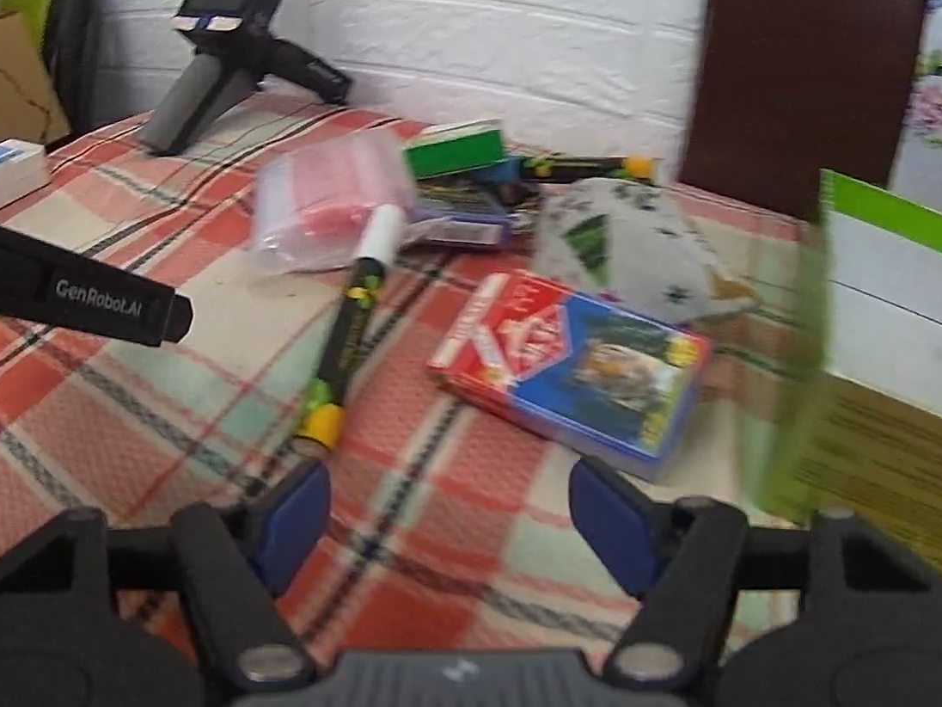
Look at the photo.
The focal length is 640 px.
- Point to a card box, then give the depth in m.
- (572, 368), 0.234 m
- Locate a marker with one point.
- (349, 334)
